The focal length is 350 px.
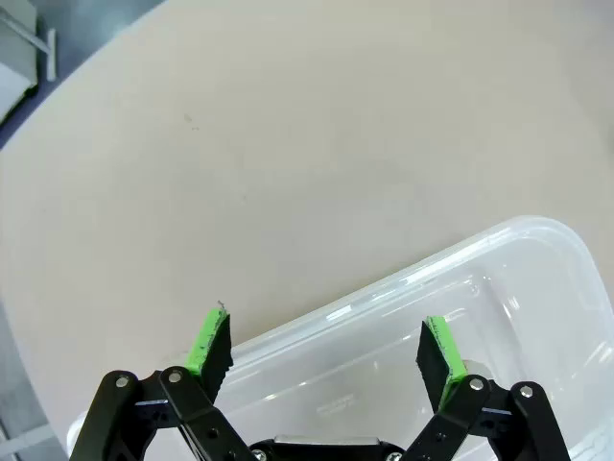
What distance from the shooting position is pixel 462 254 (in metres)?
0.234

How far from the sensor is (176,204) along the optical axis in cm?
27.1

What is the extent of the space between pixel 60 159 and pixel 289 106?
0.252m

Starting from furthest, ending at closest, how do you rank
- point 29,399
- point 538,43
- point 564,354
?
point 29,399 > point 538,43 > point 564,354

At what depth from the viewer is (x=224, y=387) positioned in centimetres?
24.9

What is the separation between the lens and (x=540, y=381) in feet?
0.698

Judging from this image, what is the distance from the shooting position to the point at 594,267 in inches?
8.45

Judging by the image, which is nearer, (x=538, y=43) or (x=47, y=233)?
(x=538, y=43)

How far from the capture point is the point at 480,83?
0.245 m

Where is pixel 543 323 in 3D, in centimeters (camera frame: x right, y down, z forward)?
(18.1, 6.7, 21.8)

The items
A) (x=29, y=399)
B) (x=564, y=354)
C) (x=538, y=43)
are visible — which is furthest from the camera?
(x=29, y=399)

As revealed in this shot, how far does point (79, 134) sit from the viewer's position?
30.0 centimetres

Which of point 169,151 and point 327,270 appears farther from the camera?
point 169,151

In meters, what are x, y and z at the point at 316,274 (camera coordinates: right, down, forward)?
(0.007, 0.028, 0.248)

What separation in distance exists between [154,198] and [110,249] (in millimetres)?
64

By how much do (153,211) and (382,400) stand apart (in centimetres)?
23.5

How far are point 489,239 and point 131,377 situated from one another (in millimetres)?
238

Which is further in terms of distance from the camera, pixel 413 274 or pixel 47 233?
pixel 47 233

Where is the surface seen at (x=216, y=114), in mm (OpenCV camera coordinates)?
(-76, -102, 275)

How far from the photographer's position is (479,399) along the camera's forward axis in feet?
0.275

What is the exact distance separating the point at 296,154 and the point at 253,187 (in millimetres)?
42

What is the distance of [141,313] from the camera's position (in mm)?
266

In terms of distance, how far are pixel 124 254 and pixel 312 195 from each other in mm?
170
